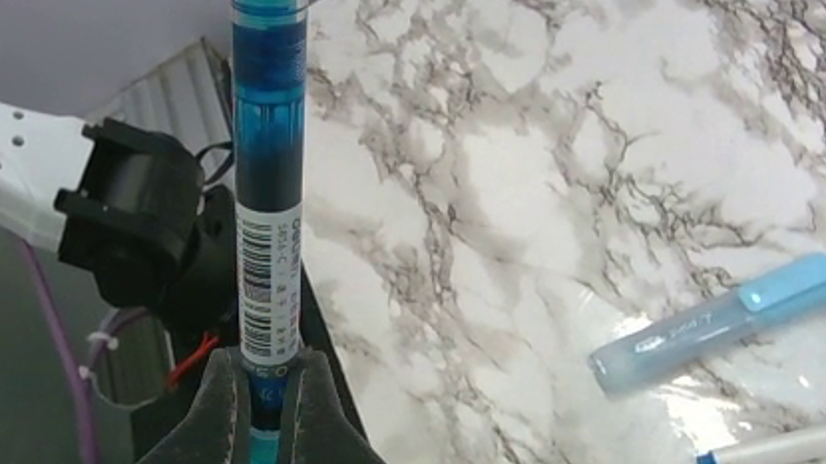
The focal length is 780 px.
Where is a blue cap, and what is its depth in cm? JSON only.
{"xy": [811, 281], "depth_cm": 35.3}
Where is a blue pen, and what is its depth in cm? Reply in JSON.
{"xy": [637, 361], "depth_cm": 37.6}
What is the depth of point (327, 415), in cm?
10.7
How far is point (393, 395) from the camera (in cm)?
44.1
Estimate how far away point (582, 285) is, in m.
0.423
